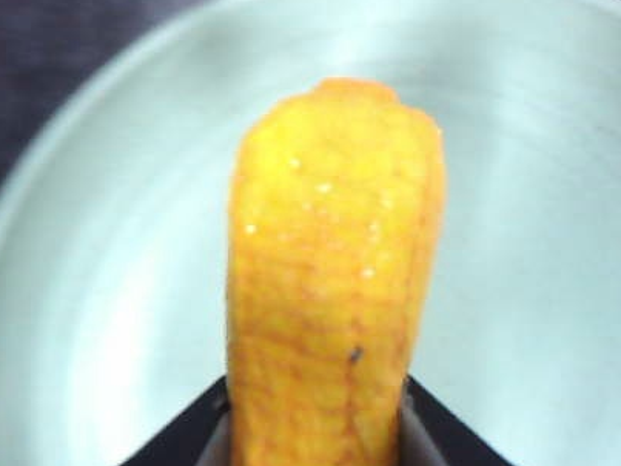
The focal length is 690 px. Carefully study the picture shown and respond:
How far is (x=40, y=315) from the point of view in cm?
16.1

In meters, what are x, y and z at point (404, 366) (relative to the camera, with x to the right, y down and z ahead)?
(0.015, 0.021, 0.110)

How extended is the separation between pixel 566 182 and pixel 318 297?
0.315 feet

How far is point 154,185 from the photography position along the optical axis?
167 millimetres

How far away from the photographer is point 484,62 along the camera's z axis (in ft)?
0.543

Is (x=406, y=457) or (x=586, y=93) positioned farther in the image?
(x=586, y=93)

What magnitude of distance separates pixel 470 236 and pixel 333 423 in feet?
0.272

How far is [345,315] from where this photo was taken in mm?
101

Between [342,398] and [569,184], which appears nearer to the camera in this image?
[342,398]

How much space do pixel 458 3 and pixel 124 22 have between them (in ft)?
0.277

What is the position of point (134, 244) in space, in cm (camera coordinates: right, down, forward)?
(-4.3, 0.3, 16.9)

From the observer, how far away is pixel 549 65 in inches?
6.44

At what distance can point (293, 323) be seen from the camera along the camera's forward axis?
0.335 feet

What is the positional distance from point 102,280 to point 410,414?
0.290 ft

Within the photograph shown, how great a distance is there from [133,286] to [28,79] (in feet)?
0.200

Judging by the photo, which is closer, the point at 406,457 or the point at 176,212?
the point at 406,457

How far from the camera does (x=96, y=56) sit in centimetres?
18.1

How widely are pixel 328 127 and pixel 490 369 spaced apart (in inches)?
3.60

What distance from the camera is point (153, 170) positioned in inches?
6.53

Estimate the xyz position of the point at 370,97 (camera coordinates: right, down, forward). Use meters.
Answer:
(0.010, -0.022, 0.112)

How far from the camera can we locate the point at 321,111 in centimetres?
10.8
